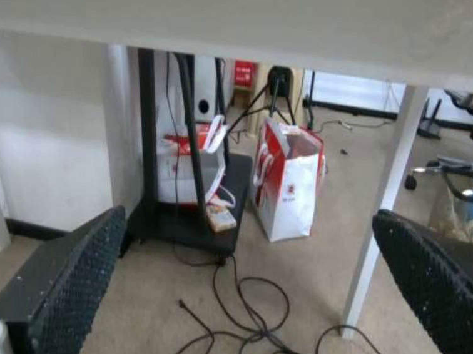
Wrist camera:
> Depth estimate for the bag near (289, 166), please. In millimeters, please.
approx. 1154 mm
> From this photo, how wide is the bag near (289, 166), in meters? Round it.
approx. 0.28 m
